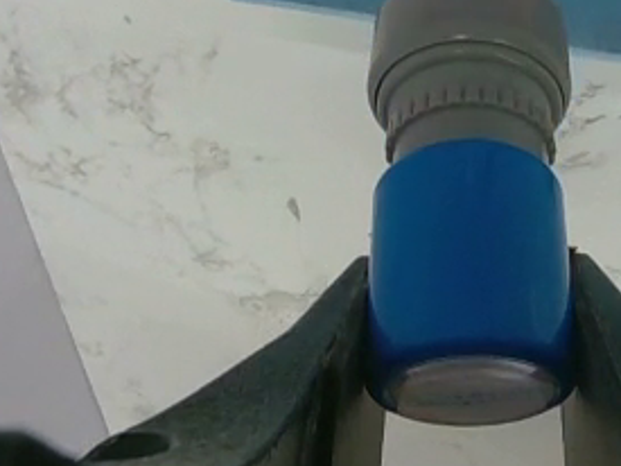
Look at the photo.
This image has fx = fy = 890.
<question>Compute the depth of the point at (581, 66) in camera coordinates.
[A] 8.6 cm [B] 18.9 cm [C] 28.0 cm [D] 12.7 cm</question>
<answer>[C]</answer>
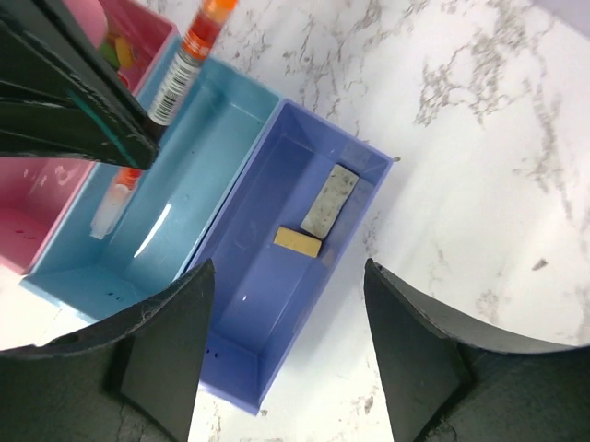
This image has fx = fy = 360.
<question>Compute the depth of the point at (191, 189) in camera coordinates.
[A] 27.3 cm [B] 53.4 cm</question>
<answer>[A]</answer>
